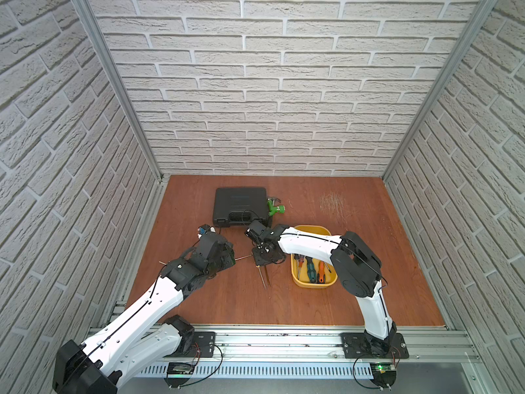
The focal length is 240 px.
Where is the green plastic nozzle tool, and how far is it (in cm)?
(280, 209), 106.3 cm
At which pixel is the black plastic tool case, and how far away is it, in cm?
(234, 207), 102.3 cm
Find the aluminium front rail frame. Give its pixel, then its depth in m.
(274, 352), 0.746 m
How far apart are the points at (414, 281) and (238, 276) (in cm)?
67.1
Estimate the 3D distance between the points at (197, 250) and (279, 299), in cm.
41.3
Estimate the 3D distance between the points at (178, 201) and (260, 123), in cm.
52.7
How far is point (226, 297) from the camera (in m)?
0.85
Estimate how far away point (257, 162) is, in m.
1.21
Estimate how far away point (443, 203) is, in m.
0.88
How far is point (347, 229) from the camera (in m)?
1.03
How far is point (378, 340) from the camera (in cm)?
64.4
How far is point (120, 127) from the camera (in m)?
0.93
